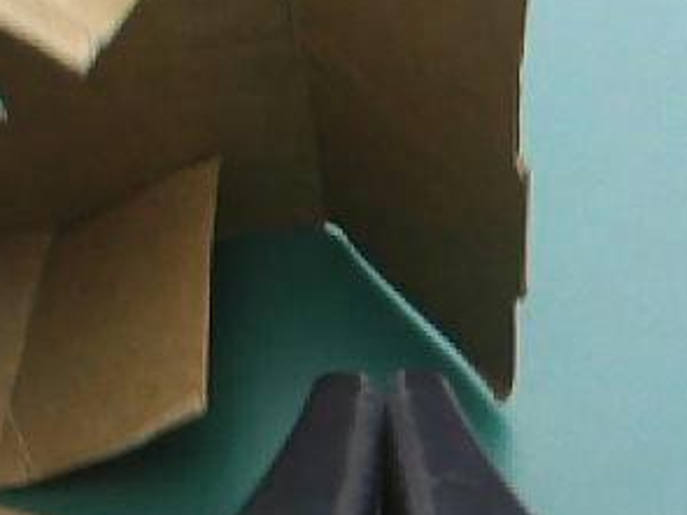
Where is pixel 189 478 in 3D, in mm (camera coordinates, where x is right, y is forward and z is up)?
(-47, 363, -67)

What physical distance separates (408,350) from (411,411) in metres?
0.276

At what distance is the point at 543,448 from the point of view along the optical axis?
14.31 inches

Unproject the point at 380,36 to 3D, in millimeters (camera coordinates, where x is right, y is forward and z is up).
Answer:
(11, 321, 63)

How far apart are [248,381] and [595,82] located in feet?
0.604

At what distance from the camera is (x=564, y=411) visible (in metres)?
0.370

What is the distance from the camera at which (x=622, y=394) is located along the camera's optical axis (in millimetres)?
372

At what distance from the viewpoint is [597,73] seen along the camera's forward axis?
0.454 m

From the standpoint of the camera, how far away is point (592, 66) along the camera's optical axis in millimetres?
456

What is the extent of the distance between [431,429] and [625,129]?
0.351 meters

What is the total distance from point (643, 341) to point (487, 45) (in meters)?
0.141

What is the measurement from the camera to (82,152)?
0.387 meters

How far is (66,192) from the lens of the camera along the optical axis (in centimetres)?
40.2

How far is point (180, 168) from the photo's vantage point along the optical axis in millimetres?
395

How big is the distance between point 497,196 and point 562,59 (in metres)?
0.162

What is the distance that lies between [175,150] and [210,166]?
1.3 centimetres

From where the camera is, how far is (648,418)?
1.202 feet

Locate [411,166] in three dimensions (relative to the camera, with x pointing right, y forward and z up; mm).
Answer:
(20, 346, 27)
